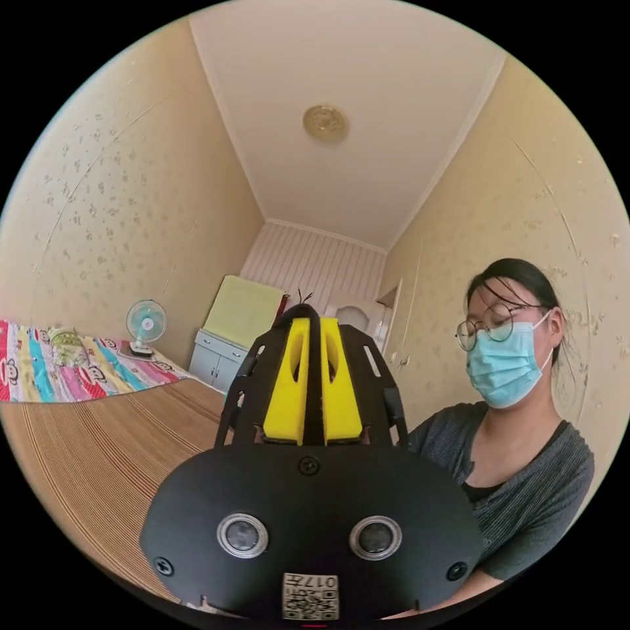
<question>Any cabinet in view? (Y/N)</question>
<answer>Y</answer>
